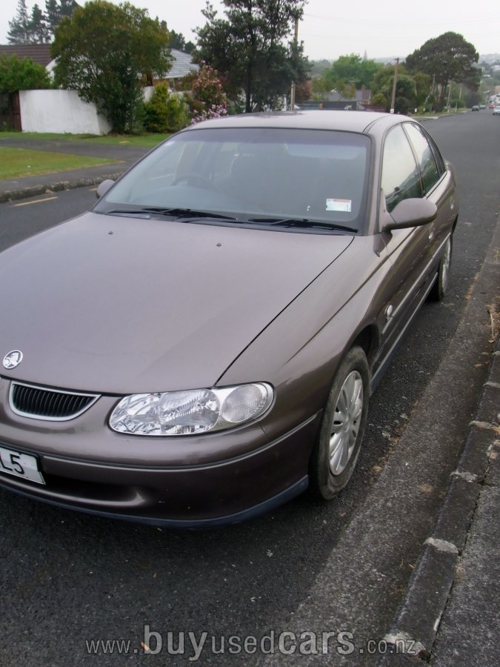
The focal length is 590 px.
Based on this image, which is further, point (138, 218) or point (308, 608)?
point (138, 218)

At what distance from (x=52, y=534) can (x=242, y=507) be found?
2.74ft

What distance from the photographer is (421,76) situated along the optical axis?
7238 centimetres

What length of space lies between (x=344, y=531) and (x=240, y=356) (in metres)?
0.92

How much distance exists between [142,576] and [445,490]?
1.39 metres

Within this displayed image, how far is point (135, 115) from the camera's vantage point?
67.1 ft

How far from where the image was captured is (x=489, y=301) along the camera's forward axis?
5039mm

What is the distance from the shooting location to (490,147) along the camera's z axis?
19.6 m

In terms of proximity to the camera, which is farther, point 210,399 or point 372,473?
point 372,473

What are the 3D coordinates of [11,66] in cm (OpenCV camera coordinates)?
(-952, -1066, 2347)

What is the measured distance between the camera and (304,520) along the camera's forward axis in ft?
8.06

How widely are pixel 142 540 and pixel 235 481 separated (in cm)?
63

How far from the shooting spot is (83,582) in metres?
2.11

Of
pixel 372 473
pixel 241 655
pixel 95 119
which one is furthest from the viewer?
pixel 95 119

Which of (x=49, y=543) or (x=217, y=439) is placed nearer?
(x=217, y=439)

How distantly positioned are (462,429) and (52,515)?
2105 mm

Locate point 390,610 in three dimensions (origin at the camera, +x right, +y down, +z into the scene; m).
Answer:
(0.48, 0.95, 2.02)

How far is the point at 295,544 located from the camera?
2.32 metres

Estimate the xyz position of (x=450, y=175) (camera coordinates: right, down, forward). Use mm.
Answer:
(1702, -1346, 5004)

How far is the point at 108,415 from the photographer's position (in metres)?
1.92

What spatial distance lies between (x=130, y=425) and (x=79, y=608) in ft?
2.20

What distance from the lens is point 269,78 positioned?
919 inches

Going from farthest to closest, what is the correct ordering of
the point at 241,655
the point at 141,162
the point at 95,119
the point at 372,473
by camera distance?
the point at 95,119 > the point at 141,162 > the point at 372,473 > the point at 241,655
